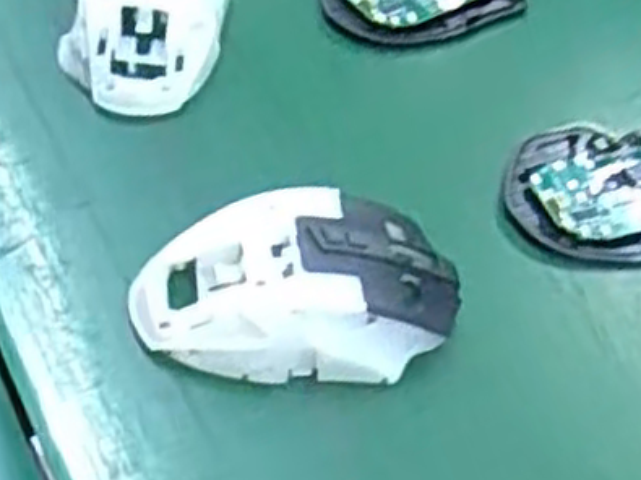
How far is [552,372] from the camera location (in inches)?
16.17

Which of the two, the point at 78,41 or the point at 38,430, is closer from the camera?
the point at 38,430

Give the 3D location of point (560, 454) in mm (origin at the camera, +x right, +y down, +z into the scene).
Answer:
(82, 74, 388)

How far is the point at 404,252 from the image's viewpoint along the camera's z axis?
0.405 metres

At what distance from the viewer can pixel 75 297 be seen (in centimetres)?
40.4

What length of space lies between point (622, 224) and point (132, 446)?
0.216m

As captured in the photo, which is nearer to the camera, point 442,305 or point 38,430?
point 38,430

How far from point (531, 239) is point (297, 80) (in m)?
0.124

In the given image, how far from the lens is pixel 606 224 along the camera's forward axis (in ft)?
1.492

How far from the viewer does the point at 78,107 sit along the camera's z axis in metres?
0.464

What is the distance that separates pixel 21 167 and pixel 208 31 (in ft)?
0.339

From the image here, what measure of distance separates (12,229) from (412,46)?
8.09 inches

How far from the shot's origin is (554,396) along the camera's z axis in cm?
40.3

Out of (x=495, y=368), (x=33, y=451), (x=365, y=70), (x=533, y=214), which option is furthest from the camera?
(x=365, y=70)

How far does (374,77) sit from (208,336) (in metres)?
0.171

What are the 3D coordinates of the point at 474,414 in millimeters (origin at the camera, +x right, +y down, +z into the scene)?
(53, 61, 391)

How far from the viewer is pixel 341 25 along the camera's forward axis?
0.526m

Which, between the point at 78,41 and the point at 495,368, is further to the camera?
the point at 78,41

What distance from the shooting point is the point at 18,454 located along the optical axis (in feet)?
1.178

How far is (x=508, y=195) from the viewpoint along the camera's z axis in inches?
18.36

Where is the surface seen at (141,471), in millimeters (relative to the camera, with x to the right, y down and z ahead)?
(-58, 75, 362)

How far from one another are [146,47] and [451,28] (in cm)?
14.7

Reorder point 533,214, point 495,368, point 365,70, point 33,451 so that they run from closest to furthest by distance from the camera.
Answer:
point 33,451, point 495,368, point 533,214, point 365,70
